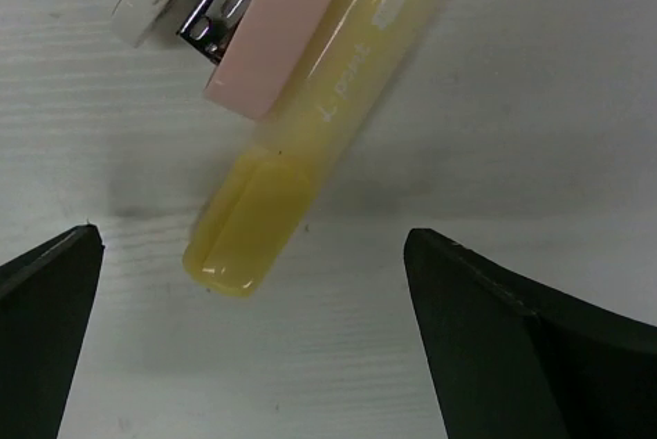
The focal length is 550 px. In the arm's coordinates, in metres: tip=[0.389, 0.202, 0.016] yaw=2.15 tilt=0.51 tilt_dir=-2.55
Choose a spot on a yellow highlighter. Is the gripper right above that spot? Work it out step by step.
Yellow highlighter: at (317, 118)
Spot straight below the gripper: (249, 240)
Error right in the picture ≈ 0.017 m
Error up in the picture ≈ 0.035 m
Picture right, in the arm's axes = (cos(yaw), sin(yaw)) = (cos(2.15), sin(2.15)) = (-0.547, 0.837)
Picture up, in the arm's axes = (-sin(yaw), cos(yaw)) = (-0.837, -0.547)
Move = error right * picture right + error up * picture up = 0.017 * (-0.547, 0.837) + 0.035 * (-0.837, -0.547) = (-0.039, -0.005) m
New position = tip + move = (0.389, 0.202) + (-0.039, -0.005) = (0.350, 0.197) m
Distance to move = sqrt((-0.039)^2 + (-0.005)^2) = 0.039 m
Lined up (within 0.02 m)? 0.039 >= 0.02, so no
